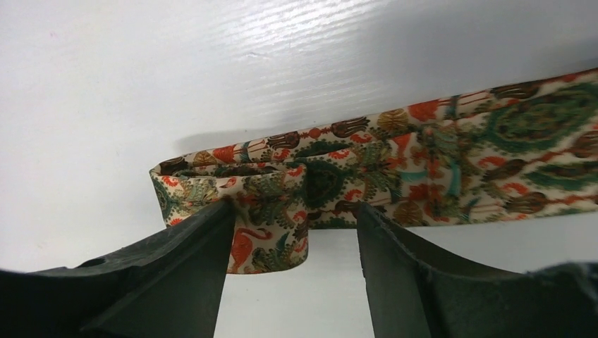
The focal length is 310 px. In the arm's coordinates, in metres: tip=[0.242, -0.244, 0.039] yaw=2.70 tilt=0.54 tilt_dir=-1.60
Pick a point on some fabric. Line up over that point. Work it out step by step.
Fabric: at (480, 156)
Spot straight below the gripper: (293, 206)
Gap right in the picture ≈ 0.082 m
Gap up in the picture ≈ 0.028 m
Picture right, in the arm's axes = (cos(yaw), sin(yaw)) = (cos(2.70), sin(2.70)) = (-0.904, 0.427)
Picture up, in the arm's axes = (-sin(yaw), cos(yaw)) = (-0.427, -0.904)
Move = gap right * picture right + gap up * picture up = 0.082 * (-0.904, 0.427) + 0.028 * (-0.427, -0.904) = (-0.086, 0.010) m
Goal = tip + move = (0.242, -0.244) + (-0.086, 0.010) = (0.156, -0.234) m
Distance to move = sqrt((-0.086)^2 + 0.010^2) = 0.087 m
Lined up before the move (within 0.02 m)? 0.087 >= 0.02, so no
